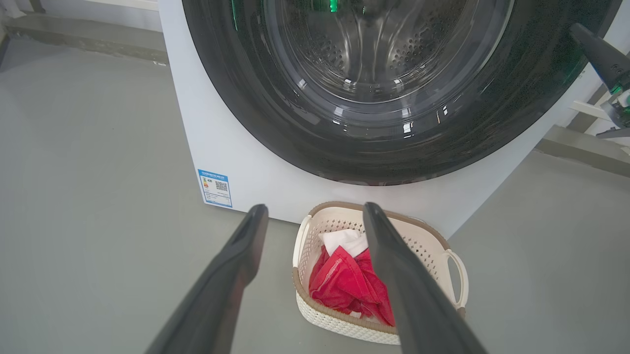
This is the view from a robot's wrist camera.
3D distance between the point at 405,215 and the point at 116,303 ... 575 mm.
which nearer the point at 59,273 or the point at 543,127 ... The point at 543,127.
estimated 3D distance, the point at 253,290 to the point at 131,243 ... 265 mm.
3D distance between the point at 543,127 and the point at 59,273 ... 842 mm.
distance from camera to the point at 148,270 ... 445 mm.
lens-to-point at 405,215 distance ... 523 mm.
the point at 116,303 depth from viewpoint ... 398 mm.
